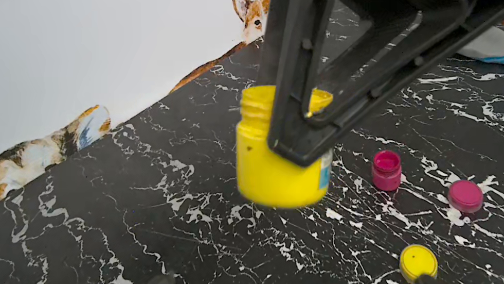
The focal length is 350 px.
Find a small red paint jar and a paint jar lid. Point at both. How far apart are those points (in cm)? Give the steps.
Small red paint jar: pixel (385, 168), depth ≈ 40.3 cm
Paint jar lid: pixel (416, 261), depth ≈ 32.5 cm
Gap across the image ≈ 6.7 cm
Depth gap = 40.3 - 32.5 = 7.8 cm
Total distance = √(gap across the image² + depth gap²) = √(6.7² + 7.8²) = 10.3 cm
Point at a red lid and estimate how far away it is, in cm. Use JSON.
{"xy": [465, 192], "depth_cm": 37.4}
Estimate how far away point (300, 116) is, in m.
0.098
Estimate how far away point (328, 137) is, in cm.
10.1
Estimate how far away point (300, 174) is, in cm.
10.4
